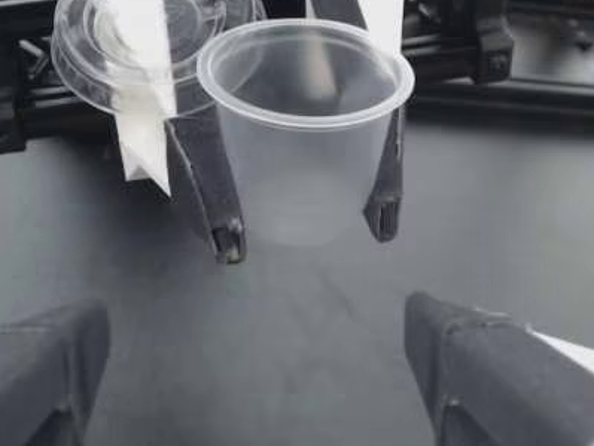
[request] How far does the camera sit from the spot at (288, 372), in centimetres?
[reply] The depth of the spot at (288, 372) is 38.7 cm.
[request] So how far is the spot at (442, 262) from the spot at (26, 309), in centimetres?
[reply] The distance separating the spot at (442, 262) and the spot at (26, 309) is roughly 19.6 cm.
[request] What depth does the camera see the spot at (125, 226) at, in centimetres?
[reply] From where the picture was taken, the spot at (125, 226) is about 45.3 cm away.
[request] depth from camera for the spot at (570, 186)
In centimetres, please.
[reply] The spot at (570, 186) lies at roughly 53.1 cm from the camera.
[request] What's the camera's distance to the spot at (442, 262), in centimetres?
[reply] From the lens, the spot at (442, 262) is about 46.0 cm away.
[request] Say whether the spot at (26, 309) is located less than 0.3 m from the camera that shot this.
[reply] nope
